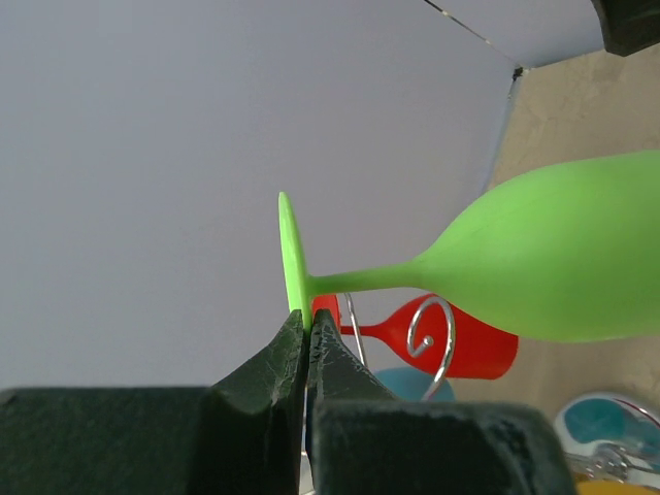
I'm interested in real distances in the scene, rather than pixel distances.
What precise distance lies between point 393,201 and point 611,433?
40.6 centimetres

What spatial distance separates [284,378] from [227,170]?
490mm

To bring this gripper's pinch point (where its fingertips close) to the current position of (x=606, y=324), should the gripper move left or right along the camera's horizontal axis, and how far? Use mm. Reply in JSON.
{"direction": "right", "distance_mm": 108}

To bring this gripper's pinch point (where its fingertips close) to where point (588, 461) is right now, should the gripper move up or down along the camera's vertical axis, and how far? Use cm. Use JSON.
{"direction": "down", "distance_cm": 18.8}

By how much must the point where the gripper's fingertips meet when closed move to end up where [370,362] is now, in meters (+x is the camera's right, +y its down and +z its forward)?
(0.068, 0.162, 0.523)

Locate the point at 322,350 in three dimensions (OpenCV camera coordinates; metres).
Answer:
(-0.003, 0.025, 0.102)

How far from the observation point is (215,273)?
54.9 centimetres

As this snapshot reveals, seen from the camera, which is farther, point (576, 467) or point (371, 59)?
point (371, 59)

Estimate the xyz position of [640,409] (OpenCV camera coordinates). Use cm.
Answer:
(30.4, 15.8, 39.5)

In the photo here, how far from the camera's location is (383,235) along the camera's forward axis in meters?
0.649

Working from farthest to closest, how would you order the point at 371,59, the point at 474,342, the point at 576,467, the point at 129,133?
the point at 371,59 → the point at 129,133 → the point at 576,467 → the point at 474,342

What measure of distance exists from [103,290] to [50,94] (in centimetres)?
23.1

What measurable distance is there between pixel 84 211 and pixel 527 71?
0.699 m

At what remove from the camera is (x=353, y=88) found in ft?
1.947

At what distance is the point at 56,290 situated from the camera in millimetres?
472

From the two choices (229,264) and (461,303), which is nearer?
(461,303)

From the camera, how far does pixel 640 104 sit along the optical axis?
0.488 metres

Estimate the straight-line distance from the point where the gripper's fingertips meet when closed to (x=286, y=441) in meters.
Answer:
0.090

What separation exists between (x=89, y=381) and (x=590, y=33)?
32.92 inches

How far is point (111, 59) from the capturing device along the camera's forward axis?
461 mm

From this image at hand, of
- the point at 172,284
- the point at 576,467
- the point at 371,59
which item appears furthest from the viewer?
the point at 371,59

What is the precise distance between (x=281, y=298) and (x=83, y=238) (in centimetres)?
26.5

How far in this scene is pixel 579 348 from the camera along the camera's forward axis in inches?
18.86

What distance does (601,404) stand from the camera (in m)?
0.425

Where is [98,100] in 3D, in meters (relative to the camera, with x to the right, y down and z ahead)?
(-0.276, -0.175, 0.462)

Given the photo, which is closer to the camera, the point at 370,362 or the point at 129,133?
the point at 129,133

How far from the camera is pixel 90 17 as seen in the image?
0.446 m
